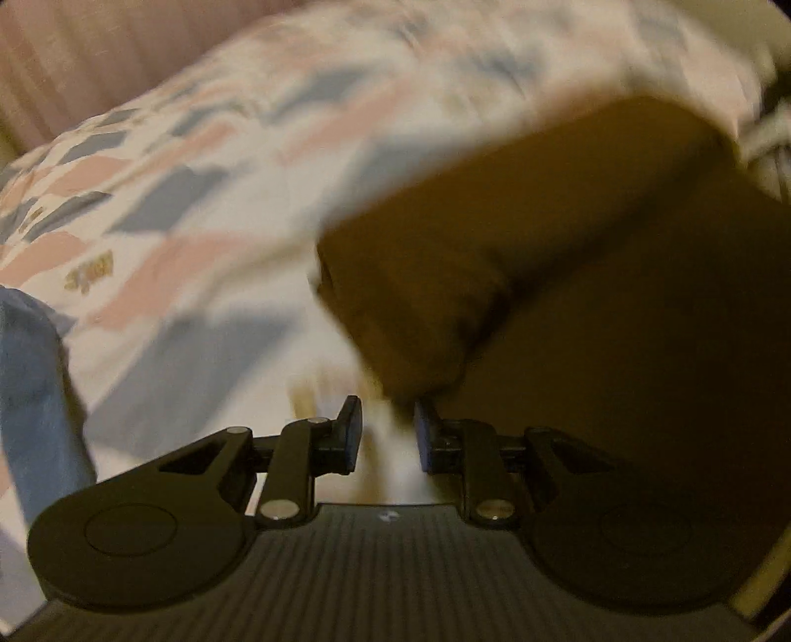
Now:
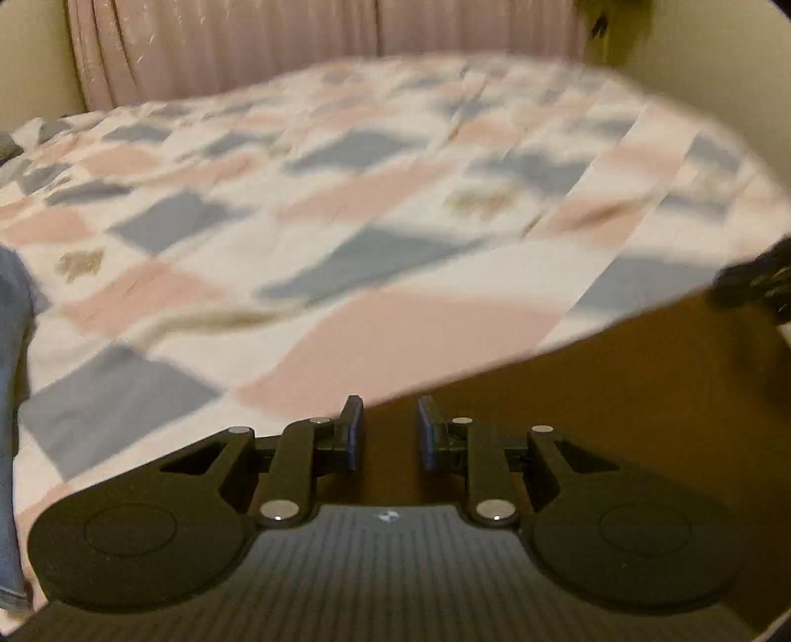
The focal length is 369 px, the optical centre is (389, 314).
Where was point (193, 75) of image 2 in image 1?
[120, 83]
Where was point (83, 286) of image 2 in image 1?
[102, 291]
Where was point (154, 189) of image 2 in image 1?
[137, 182]
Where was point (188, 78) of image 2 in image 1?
[116, 88]
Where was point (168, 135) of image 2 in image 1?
[125, 136]
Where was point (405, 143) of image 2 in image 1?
[373, 69]
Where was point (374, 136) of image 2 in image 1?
[339, 70]
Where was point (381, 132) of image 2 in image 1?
[345, 66]
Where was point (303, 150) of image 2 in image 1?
[274, 101]
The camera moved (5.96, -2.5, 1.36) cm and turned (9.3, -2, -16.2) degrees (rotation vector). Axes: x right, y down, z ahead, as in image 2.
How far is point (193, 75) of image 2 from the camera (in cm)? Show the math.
In image 1: (120, 83)
Lens distortion: too large to triangulate
Estimated depth ≈ 124.7 cm
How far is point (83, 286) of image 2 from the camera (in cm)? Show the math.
In image 1: (102, 291)
Lens distortion: too large to triangulate
Estimated depth ≈ 30.0 cm
